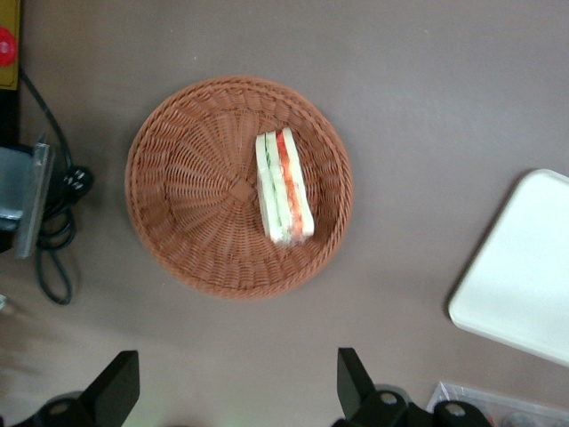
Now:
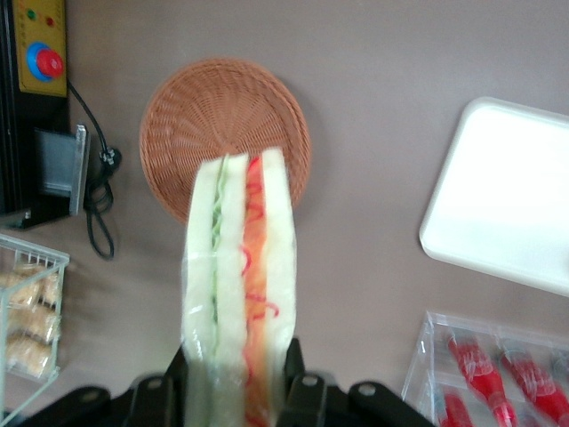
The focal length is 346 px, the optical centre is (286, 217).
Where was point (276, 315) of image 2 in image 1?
moved
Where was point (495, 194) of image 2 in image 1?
[536, 265]
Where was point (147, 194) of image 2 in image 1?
[124, 228]
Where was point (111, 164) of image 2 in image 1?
[78, 188]
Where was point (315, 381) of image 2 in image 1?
on the gripper
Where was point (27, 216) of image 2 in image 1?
out of view
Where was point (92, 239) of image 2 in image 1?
[40, 279]
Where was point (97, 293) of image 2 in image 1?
[42, 343]
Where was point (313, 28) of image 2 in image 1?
[366, 53]
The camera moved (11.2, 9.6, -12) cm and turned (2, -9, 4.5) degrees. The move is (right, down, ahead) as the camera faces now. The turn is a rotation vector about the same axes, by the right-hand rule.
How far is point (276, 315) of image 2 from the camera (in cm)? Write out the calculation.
In image 1: it moved, so can't triangulate
Estimated depth ~ 14.4 cm
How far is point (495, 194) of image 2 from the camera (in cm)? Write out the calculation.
In image 1: (536, 265)
Lens distortion: small
With the camera's turn undone = (536, 265) rotated by (-2, 9, -4.5) degrees = (636, 260)
Disparity in x = 636 - 495 = 141 px
Pixels from centre = 636 - 286 = 350 px
Depth = (focal length * move right - pixels from centre * move ahead) / disparity = (346 * 11.2 - 350 * (-12)) / 141 = (3875.2 - (-4200)) / 141 = 8075.2 / 141 = 57.3 cm
